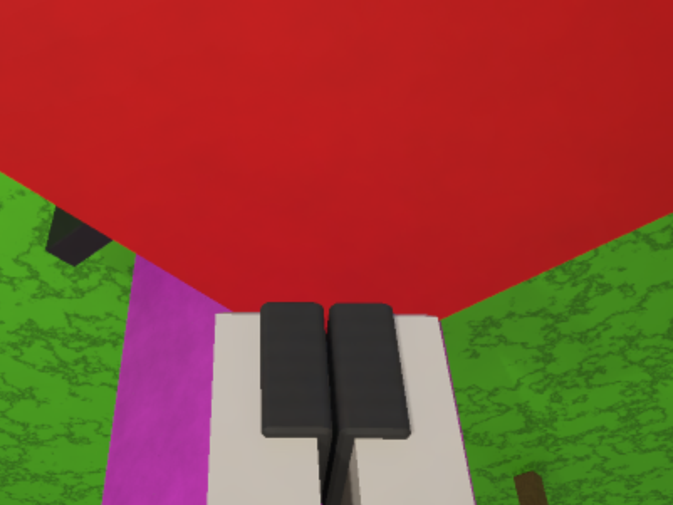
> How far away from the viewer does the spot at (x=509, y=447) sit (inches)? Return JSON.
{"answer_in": 111}
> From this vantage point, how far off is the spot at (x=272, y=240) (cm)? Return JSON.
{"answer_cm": 51}
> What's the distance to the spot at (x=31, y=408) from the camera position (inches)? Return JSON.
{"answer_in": 97}
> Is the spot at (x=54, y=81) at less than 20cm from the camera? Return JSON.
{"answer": false}
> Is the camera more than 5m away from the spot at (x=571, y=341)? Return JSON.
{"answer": false}
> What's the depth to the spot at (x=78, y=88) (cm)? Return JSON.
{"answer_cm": 40}
